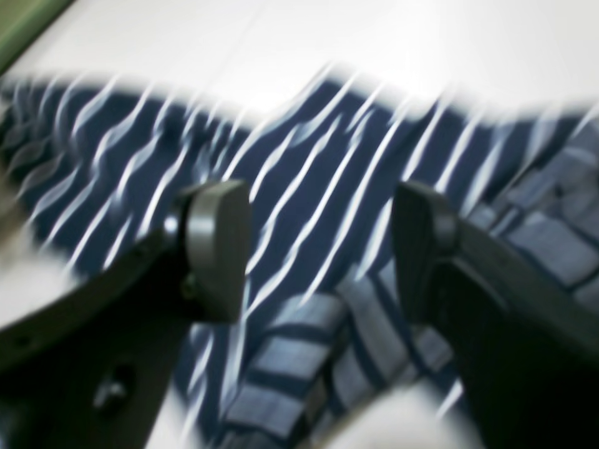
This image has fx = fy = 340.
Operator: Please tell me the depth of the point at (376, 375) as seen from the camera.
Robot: Its depth is about 216 mm.
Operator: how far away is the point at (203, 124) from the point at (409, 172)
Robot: Approximately 198 mm.
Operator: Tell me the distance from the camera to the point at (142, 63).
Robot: It's roughly 388 mm from the lens.
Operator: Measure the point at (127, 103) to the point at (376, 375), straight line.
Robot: It comes to 355 mm.
